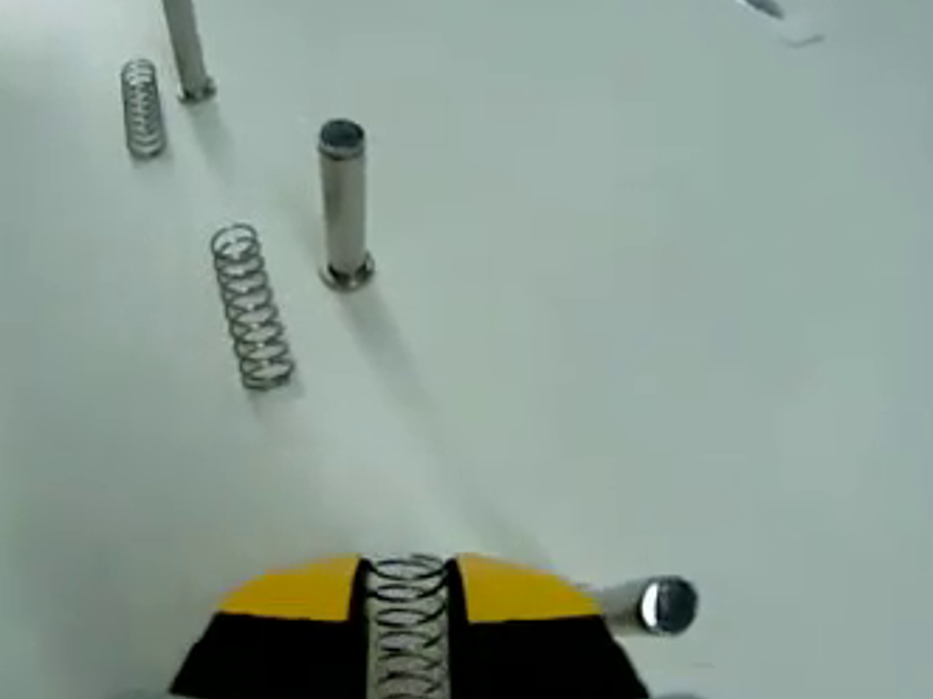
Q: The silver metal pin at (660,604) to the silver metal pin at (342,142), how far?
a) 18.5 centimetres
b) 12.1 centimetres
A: b) 12.1 centimetres
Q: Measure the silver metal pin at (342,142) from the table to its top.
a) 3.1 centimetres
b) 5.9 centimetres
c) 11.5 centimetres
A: b) 5.9 centimetres
